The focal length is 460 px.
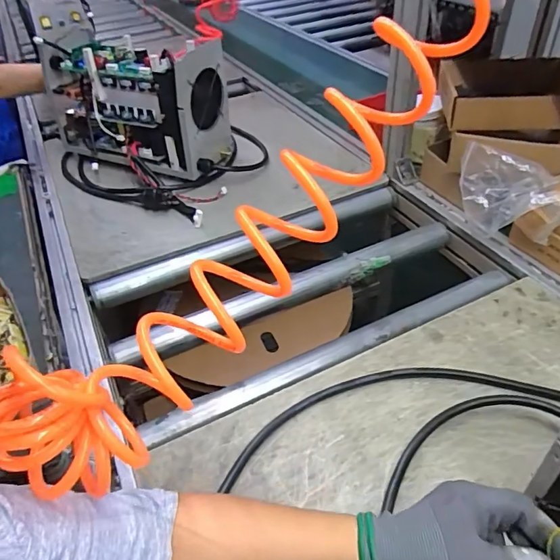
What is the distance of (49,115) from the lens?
122.8 centimetres

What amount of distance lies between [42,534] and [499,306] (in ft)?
1.955

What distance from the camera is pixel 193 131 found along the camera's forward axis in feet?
2.851

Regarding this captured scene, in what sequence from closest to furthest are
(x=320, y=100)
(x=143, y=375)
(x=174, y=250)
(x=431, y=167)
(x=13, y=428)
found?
1. (x=13, y=428)
2. (x=143, y=375)
3. (x=174, y=250)
4. (x=431, y=167)
5. (x=320, y=100)

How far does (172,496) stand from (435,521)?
0.685ft

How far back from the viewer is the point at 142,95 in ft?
2.879

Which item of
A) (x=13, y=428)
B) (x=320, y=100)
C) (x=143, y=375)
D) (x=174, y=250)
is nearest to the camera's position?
(x=13, y=428)

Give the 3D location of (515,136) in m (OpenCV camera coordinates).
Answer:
(0.373, -0.227, 0.738)

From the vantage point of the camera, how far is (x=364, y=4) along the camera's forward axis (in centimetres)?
209.5

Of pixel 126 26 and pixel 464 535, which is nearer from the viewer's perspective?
pixel 464 535

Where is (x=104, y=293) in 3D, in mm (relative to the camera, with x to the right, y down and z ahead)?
(-282, 22, 747)

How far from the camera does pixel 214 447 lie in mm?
512

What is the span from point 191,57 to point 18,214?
0.421 metres

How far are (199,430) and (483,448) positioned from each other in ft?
1.023

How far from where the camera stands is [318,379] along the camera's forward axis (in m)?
0.572

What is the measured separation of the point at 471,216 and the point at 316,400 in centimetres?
43.1

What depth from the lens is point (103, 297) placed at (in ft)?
2.448

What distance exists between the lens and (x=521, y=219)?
2.297 ft

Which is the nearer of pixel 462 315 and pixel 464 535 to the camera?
pixel 464 535

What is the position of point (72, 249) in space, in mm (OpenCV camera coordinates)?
(-356, -52, 798)

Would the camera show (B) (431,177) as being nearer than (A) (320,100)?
Yes

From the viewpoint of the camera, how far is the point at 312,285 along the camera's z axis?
2.448ft

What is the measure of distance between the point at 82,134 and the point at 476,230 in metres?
0.831
